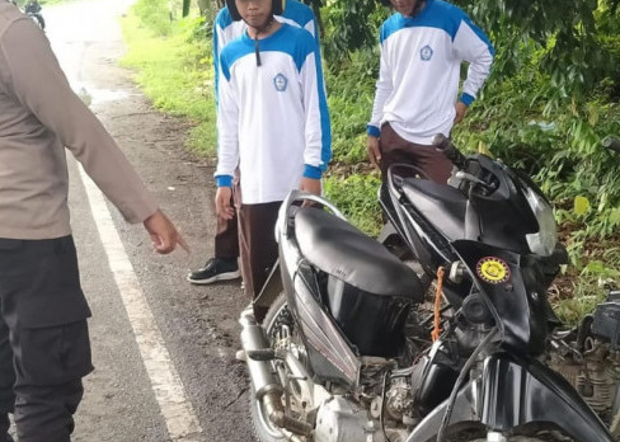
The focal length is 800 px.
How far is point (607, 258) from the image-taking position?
4.63 metres

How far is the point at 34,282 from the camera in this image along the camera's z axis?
2.44 meters

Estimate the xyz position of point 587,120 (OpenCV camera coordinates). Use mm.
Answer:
(1903, -693, 5447)

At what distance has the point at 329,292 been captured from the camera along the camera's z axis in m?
2.72

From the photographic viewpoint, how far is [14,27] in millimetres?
2208

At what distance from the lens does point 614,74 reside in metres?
6.96

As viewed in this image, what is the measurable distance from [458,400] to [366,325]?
1.76 ft

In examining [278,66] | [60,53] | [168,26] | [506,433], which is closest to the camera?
[506,433]

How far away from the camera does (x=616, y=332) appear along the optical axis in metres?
2.53

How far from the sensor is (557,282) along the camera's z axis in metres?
4.45

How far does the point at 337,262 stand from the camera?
8.66 feet

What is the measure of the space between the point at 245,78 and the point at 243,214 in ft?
2.16

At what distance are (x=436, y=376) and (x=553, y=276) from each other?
1.71ft

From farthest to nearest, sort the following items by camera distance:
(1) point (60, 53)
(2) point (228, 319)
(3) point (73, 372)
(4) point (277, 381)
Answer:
(1) point (60, 53), (2) point (228, 319), (4) point (277, 381), (3) point (73, 372)

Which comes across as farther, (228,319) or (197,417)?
(228,319)

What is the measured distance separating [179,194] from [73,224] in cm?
108

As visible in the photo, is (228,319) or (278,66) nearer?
(278,66)

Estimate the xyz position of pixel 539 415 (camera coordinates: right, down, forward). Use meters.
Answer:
(0.58, 0.49, 2.02)

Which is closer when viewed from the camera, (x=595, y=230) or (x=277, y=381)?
(x=277, y=381)

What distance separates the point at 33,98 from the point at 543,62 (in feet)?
12.4

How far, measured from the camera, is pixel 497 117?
724 cm

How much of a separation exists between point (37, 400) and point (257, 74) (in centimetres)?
178

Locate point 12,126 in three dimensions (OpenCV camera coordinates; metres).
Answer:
(-0.89, -0.28, 2.36)
